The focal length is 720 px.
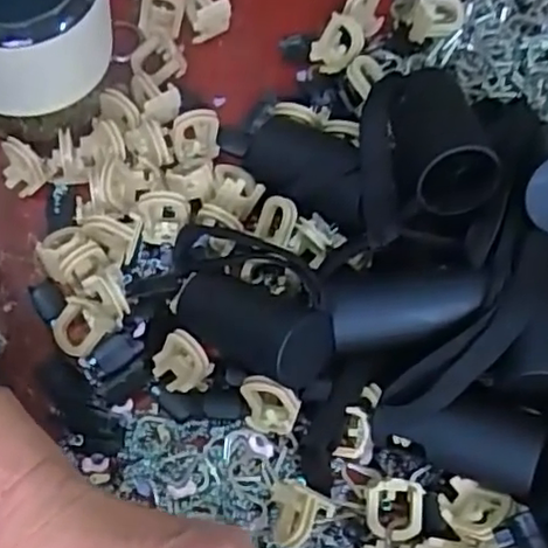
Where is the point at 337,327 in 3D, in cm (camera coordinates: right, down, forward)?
(2.4, 2.2, 28.8)

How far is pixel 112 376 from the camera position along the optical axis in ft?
0.983

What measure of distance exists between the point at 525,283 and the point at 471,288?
20 mm

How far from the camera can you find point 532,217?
0.273m

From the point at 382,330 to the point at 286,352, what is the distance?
46 millimetres

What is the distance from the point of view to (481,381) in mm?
279

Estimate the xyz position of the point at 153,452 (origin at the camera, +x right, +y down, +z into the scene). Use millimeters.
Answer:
(-50, 75, 288)

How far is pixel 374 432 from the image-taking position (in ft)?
0.941

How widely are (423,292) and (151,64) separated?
0.184 metres

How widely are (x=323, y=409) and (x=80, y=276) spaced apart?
12.1cm

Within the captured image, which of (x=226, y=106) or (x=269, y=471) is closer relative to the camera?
(x=269, y=471)

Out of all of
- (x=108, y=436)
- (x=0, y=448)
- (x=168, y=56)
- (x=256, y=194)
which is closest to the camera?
(x=0, y=448)

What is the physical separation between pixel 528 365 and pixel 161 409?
144 millimetres

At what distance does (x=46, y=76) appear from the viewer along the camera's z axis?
0.306 meters

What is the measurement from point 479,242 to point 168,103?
15.7 centimetres

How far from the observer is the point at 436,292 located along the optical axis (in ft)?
0.949

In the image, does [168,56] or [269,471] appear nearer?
[269,471]

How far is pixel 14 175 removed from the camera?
1.108ft

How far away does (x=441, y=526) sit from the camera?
0.279 metres

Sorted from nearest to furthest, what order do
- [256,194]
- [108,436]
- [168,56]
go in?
[108,436], [256,194], [168,56]

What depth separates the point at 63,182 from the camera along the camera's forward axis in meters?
0.336

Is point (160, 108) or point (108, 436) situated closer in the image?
point (108, 436)

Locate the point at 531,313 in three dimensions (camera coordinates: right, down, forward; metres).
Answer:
(0.090, 0.016, 0.270)
